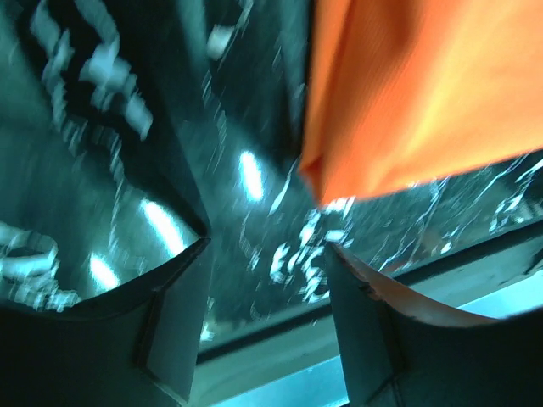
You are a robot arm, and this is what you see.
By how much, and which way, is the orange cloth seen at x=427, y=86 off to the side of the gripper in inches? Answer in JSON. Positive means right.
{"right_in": 1.9}
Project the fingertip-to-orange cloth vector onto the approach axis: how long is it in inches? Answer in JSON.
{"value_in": 0.3}
